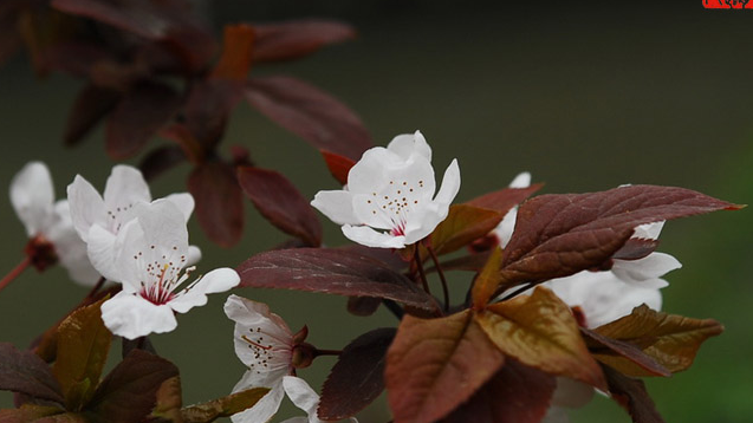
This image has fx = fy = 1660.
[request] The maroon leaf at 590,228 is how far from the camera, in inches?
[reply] 11 in
